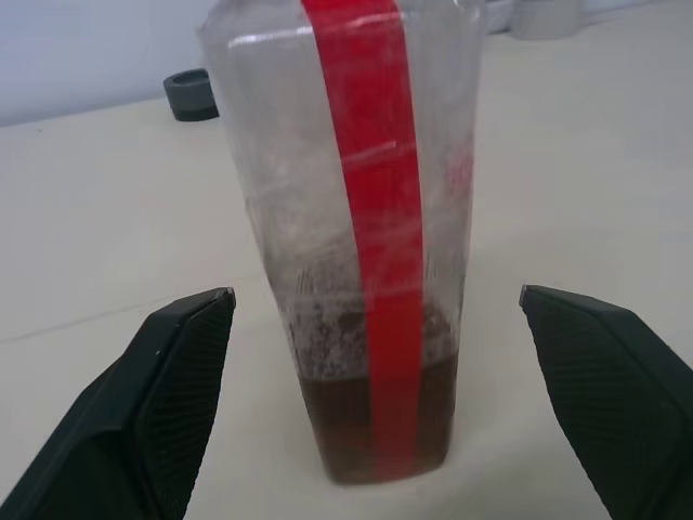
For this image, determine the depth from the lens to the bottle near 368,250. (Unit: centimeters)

The z-distance from the camera to the bottle near 368,250 is 9 centimeters.

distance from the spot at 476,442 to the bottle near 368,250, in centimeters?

The Euclidean distance from the spot at 476,442 to the bottle near 368,250 measures 8 centimeters.

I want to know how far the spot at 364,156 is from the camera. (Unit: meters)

The distance between the lens and the spot at 364,156 is 0.08 meters.

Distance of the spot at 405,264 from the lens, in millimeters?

The spot at 405,264 appears at a camera distance of 92 millimeters.

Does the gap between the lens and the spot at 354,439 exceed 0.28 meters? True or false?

False

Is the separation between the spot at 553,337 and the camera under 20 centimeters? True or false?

True

